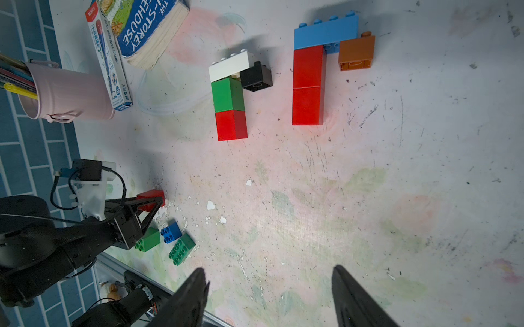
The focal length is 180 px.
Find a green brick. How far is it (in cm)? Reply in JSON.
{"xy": [228, 96], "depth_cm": 25.7}
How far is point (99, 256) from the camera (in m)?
0.60
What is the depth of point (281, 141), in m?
0.27
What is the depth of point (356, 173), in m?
0.23
